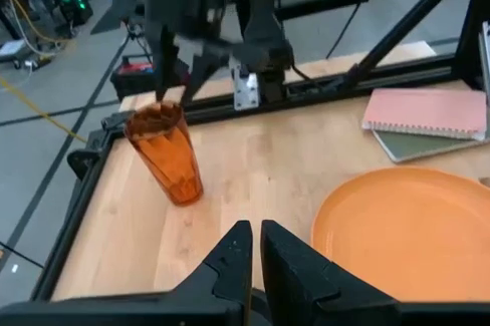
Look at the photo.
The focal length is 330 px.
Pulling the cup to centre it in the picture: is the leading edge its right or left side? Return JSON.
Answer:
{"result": "right"}
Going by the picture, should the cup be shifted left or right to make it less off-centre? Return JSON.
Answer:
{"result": "right"}
